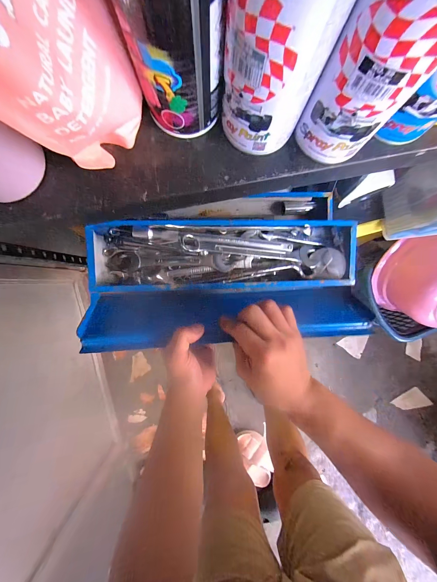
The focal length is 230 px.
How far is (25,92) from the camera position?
0.112 metres

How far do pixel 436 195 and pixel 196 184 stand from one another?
19.57 inches

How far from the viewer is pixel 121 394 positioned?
1.050m

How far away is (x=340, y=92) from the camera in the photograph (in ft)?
0.499

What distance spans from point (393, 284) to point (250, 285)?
2.146 feet

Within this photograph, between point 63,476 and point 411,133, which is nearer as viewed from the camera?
point 411,133

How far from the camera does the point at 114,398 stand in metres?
1.038

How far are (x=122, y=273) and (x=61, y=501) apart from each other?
0.816 meters

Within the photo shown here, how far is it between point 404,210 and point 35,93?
2.158ft

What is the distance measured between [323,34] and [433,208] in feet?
1.653

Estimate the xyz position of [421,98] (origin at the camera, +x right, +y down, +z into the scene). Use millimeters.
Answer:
(151, -143, 173)

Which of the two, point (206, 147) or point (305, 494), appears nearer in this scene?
point (206, 147)

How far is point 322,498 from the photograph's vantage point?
1.709 ft

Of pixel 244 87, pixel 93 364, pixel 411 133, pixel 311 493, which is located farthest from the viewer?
pixel 93 364

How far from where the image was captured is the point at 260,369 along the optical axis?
0.848 ft

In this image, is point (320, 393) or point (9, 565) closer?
point (320, 393)

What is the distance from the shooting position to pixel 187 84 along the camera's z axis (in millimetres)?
158

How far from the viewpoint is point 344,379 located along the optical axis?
1068 mm

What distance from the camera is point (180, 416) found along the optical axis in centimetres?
30.5

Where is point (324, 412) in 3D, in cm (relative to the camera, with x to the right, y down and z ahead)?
(12.3, 14.1, 27.1)

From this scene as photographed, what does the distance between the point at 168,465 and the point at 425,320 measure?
0.824 meters

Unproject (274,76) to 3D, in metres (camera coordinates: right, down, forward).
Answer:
(0.032, -0.125, 0.136)

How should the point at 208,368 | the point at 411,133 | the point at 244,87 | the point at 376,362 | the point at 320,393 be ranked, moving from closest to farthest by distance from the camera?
the point at 244,87 → the point at 411,133 → the point at 320,393 → the point at 208,368 → the point at 376,362
